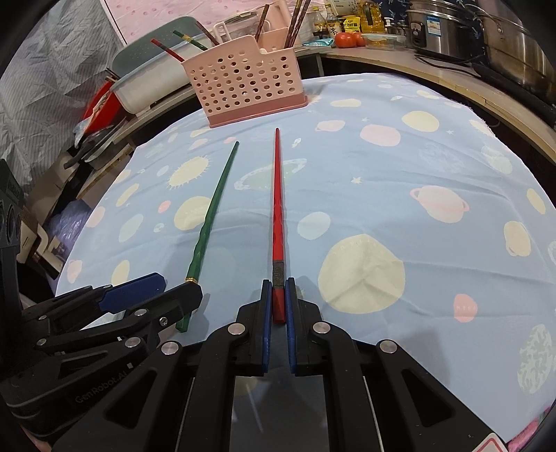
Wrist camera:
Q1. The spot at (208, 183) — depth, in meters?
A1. From the look of it, the spot at (208, 183) is 0.226 m from the camera.

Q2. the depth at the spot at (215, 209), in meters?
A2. The spot at (215, 209) is at a depth of 0.192 m.

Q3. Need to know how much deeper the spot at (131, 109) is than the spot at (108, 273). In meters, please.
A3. The distance from the camera to the spot at (131, 109) minus the distance to the spot at (108, 273) comes out to 0.359 m.

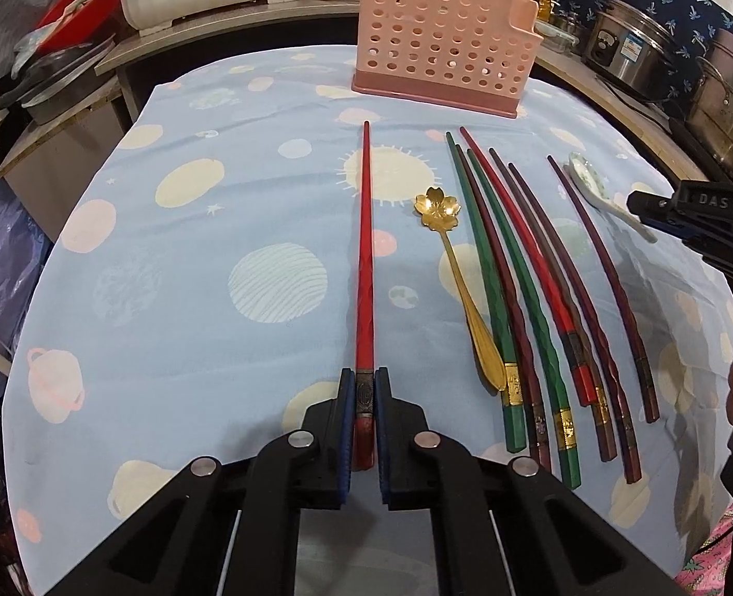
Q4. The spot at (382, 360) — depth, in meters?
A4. From the look of it, the spot at (382, 360) is 0.133 m from the camera.

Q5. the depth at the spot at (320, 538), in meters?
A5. The spot at (320, 538) is at a depth of 0.093 m.

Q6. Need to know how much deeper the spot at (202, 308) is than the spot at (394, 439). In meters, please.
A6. The distance from the camera to the spot at (202, 308) minus the distance to the spot at (394, 439) comes out to 0.062 m.

